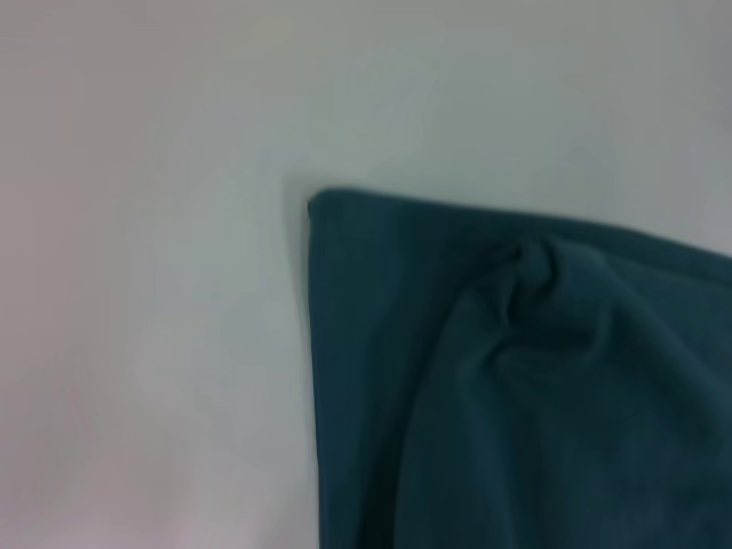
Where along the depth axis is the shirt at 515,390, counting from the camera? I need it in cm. about 30 centimeters
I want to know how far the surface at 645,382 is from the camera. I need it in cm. about 32 centimeters
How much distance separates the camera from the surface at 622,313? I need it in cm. about 33 centimeters
